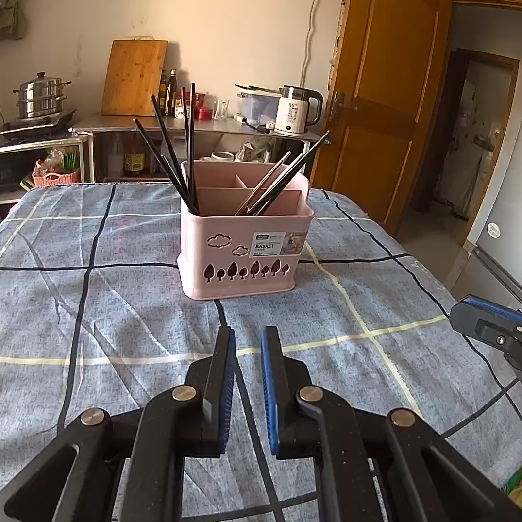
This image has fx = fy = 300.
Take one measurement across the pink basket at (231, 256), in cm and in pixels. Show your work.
Actual size ~ 17.2 cm
Opposite edges: (242, 295), (250, 163)
Size in the image = sqrt((250 - 242)**2 + (295 - 163)**2) = 132 px
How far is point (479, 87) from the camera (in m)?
2.255
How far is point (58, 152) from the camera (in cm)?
109.7
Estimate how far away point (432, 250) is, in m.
2.251
